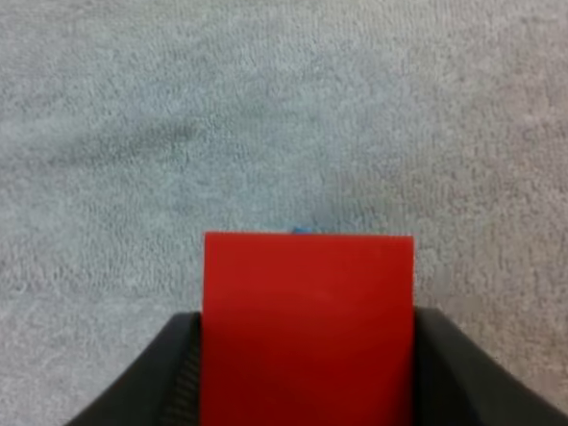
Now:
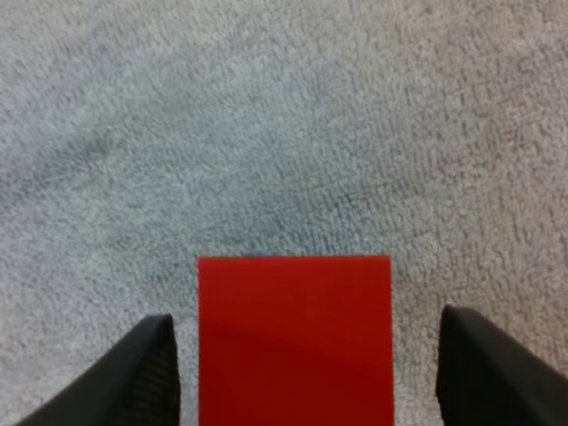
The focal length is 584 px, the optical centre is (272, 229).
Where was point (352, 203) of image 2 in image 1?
[375, 214]
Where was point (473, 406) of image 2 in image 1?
on the gripper
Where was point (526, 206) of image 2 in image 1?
[511, 242]
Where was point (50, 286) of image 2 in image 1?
[122, 232]
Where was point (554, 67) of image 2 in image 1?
[551, 141]
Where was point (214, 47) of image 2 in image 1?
[290, 74]
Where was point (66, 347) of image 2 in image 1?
[125, 282]
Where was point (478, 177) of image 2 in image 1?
[477, 213]
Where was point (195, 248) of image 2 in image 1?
[244, 226]
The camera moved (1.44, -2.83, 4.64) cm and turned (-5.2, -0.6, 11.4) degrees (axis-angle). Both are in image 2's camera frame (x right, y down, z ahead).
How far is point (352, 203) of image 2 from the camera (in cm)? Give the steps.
Same point in image 1: (375, 214)
Lens distortion: small
With the camera's turn undone = (375, 214) rotated by (5.2, 0.6, -11.4) degrees = (372, 140)
Shift in y = 140 - 203 = -63 px
Pixels from centre = 140 - 229 = -89 px
Depth = (focal length × move down - pixels from centre × move ahead) / shift = (584 × (-2.83) - (-89) × 4.64) / (-63) = (-1652.72 - (-412.96)) / (-63) = -1239.76 / (-63) = 19.7 cm
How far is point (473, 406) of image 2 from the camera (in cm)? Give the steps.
Same point in image 1: it moves with the camera, so can't triangulate
Depth by eye ≈ 10.2 cm
